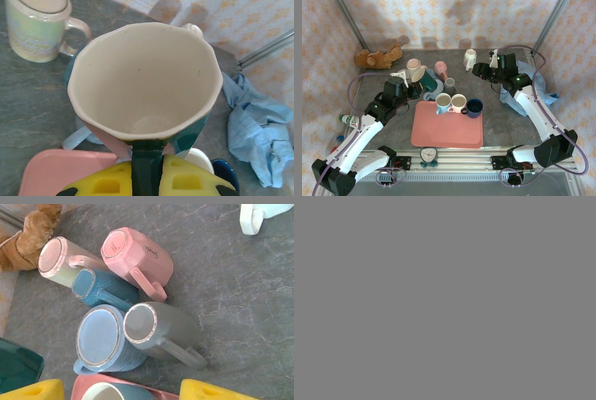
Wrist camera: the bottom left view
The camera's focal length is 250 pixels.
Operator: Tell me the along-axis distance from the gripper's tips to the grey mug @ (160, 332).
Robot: 18.4 centimetres
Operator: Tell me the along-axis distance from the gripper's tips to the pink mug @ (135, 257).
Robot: 28.5 centimetres
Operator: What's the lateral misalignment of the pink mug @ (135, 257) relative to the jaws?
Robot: Right 1.9 centimetres
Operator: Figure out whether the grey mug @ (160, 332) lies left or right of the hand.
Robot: Right
